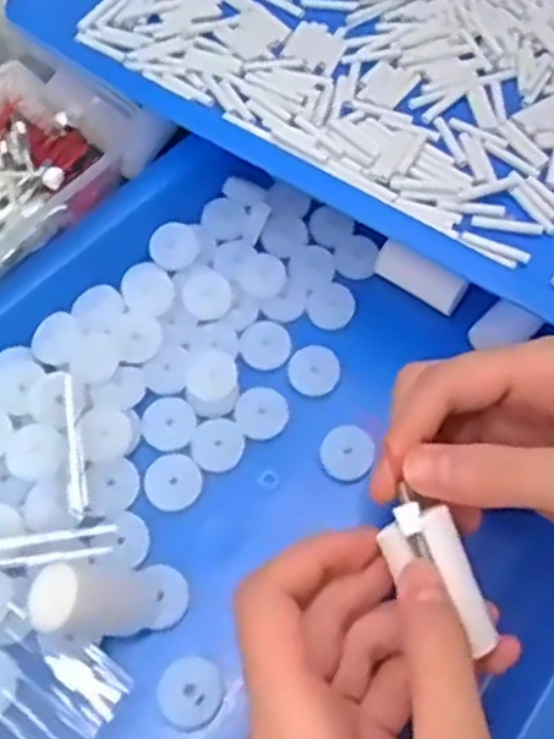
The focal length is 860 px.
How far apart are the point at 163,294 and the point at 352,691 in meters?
0.18

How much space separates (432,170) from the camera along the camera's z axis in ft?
1.23

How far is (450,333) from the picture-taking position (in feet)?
1.24

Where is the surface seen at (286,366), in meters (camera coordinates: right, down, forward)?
(0.005, -0.002, 0.368)

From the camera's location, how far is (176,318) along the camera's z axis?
14.79 inches

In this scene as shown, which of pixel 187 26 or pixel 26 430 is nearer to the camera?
pixel 26 430

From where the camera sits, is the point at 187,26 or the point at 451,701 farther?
the point at 187,26

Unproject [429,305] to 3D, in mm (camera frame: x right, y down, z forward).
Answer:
(69, -29, 382)

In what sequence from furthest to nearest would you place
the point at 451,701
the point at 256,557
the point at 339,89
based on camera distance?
the point at 339,89, the point at 256,557, the point at 451,701

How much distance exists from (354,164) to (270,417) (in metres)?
0.12

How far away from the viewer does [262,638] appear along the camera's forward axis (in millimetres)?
242

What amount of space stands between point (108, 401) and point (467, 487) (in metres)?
0.15

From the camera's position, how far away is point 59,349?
1.179ft

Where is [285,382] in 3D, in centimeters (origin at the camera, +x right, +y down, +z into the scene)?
(0.4, 0.4, 36.5)

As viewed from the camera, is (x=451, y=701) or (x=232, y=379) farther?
(x=232, y=379)

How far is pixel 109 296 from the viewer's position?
37.1 cm

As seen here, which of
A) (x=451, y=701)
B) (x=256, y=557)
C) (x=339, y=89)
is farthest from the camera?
(x=339, y=89)

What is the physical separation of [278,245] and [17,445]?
0.463 feet

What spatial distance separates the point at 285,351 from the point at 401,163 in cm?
9.9

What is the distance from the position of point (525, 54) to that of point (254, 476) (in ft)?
0.83

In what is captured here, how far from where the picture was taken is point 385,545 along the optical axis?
26.1 cm

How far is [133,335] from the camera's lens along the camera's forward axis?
1.194 ft

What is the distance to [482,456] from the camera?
10.22 inches
